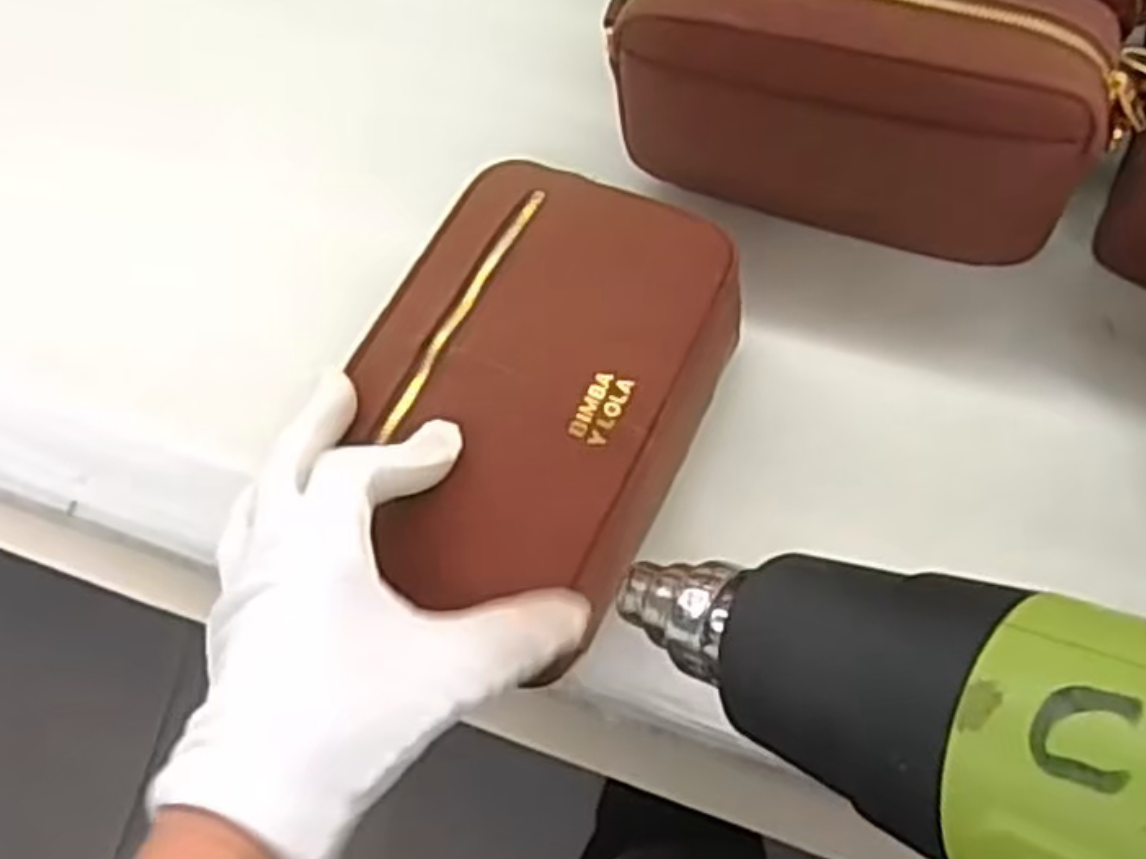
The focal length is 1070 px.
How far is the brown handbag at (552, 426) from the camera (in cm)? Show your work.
Opposite edges: (617, 187), (418, 609)
True span: about 17.8 cm
Apparent span = sqrt((617 - 418)^2 + (609 - 187)^2) = 467 px
Depth = focal length * true span / apparent span = 1070 * 17.8 / 467 = 40.8 cm
